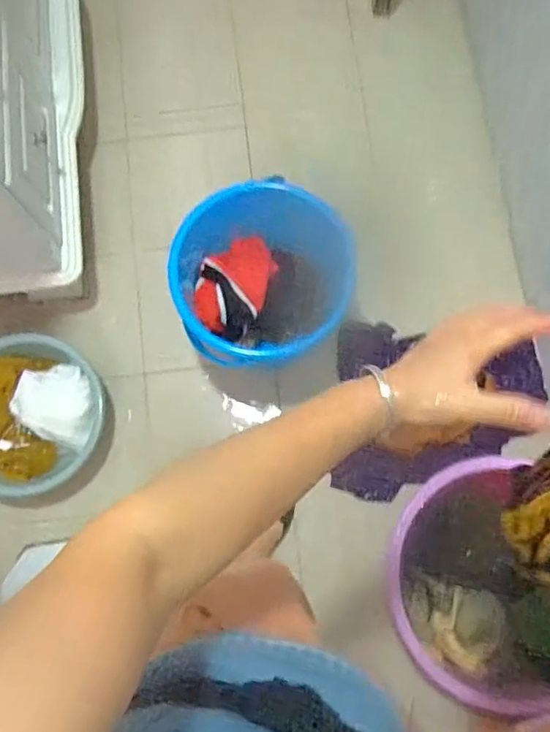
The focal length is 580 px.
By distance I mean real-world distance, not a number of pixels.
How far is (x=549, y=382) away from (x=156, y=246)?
0.881m

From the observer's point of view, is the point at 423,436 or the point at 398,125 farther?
the point at 398,125

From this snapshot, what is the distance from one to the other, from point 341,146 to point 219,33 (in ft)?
1.263

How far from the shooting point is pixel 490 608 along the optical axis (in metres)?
0.978

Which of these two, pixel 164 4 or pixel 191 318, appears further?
pixel 164 4

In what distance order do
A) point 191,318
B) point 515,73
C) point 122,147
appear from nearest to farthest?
point 191,318, point 515,73, point 122,147

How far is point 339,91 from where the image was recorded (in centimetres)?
138.6

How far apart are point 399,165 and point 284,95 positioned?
1.058ft

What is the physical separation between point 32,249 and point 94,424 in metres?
0.637

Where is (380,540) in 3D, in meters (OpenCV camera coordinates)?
(0.207, 0.344, 1.133)

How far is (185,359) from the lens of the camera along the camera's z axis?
4.464 feet

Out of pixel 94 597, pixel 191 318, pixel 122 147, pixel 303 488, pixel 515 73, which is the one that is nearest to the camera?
pixel 94 597

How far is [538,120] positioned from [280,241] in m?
0.555

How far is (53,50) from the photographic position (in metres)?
1.163

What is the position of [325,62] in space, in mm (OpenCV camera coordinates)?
(121, -723, 1373)

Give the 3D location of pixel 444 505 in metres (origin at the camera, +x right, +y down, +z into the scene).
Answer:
(0.301, 0.249, 1.025)

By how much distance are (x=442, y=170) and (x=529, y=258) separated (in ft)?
1.056

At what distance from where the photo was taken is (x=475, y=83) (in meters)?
1.337

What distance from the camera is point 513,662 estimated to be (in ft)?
3.107

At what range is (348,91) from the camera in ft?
4.556

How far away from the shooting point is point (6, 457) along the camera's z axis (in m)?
1.142

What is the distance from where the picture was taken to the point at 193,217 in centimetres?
99.9

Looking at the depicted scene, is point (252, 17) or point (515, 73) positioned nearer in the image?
point (515, 73)
